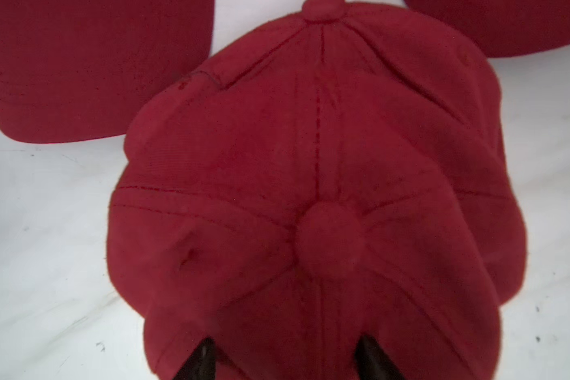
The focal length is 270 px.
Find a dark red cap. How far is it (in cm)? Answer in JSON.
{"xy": [523, 9], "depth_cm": 13.2}
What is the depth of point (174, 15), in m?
0.155
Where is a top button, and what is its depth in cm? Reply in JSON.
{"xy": [325, 5], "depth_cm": 9.9}
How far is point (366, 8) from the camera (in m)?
0.100
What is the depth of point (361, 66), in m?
0.095
